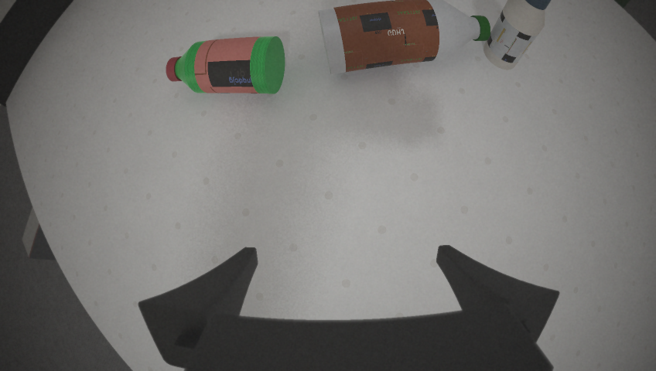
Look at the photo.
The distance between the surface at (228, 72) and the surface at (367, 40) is 13.5 cm.
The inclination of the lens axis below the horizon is 76°.
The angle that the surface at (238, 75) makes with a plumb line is 35°.
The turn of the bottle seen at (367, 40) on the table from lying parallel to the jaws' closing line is 9°.
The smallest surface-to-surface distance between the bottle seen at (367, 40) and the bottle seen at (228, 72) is 4.4 cm.
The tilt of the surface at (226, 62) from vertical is 59°.
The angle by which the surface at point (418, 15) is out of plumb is 73°.
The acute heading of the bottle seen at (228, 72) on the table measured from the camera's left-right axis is 9°.
